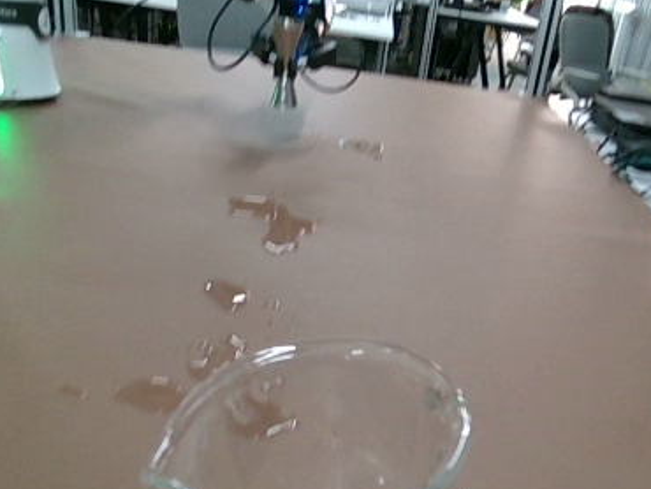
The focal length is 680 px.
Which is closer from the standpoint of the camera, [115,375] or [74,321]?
[115,375]

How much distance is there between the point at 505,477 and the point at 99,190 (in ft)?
1.916

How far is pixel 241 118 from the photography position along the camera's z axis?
46.94 inches

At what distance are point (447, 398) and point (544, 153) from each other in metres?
1.107

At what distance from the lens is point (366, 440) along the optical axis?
0.602ft

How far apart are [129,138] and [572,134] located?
86.9 centimetres

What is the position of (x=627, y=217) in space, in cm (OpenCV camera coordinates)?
(43.1, -3.9, 93.9)

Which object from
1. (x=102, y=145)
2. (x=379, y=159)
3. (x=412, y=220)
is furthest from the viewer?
(x=379, y=159)

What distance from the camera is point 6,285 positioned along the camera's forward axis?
599 mm

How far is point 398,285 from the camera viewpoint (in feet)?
2.196

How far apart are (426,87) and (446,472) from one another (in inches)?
64.46

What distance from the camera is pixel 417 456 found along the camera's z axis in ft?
0.580

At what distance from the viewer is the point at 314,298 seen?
2.070 ft

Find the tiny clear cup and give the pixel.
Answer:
(308, 488)

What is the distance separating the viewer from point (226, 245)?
0.717m

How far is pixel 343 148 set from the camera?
3.584ft

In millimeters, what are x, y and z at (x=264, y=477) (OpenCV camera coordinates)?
(-15, 60, 173)

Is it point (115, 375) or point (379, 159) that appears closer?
point (115, 375)
